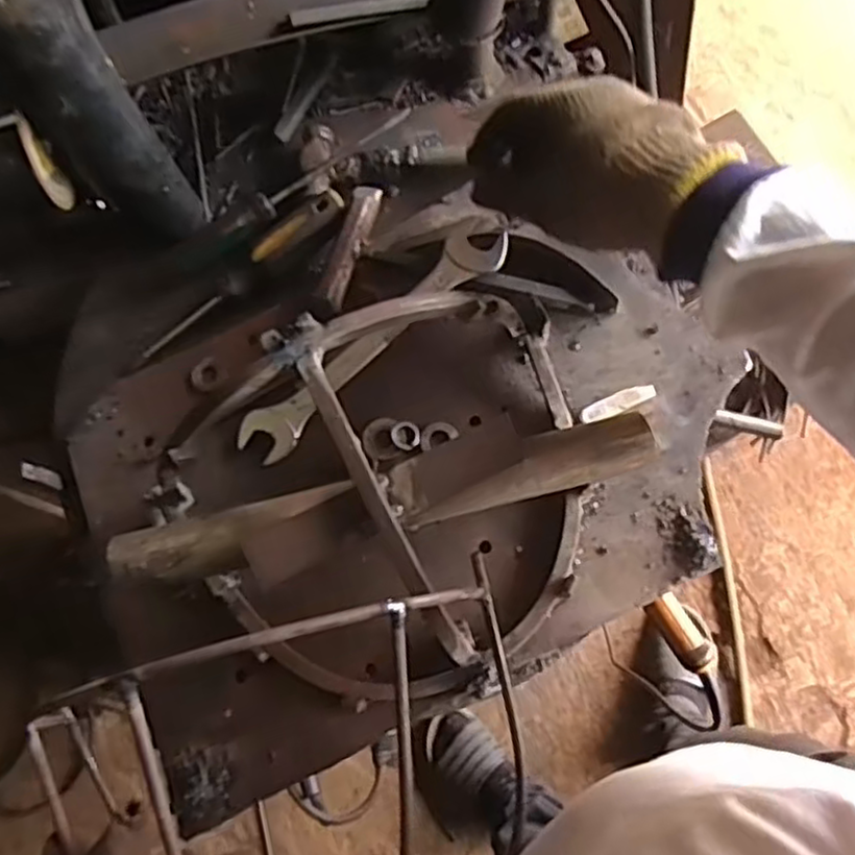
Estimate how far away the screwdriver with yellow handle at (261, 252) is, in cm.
52.8
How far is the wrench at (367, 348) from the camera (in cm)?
48.4
